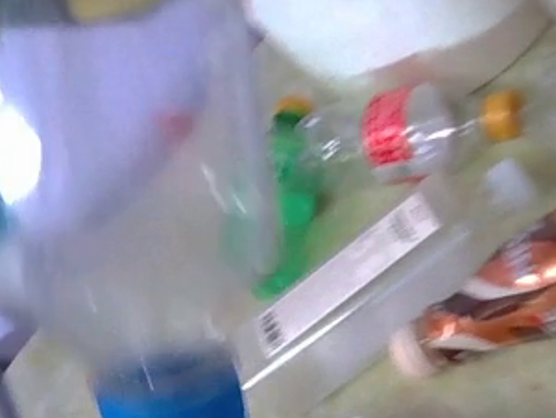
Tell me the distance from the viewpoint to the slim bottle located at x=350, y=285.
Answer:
Approximately 40.6 cm
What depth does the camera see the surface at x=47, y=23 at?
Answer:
Approximately 12.3 cm
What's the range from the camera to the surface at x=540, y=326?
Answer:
Approximately 34.2 cm
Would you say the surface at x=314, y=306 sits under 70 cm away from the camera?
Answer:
Yes
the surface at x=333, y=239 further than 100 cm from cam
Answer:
No
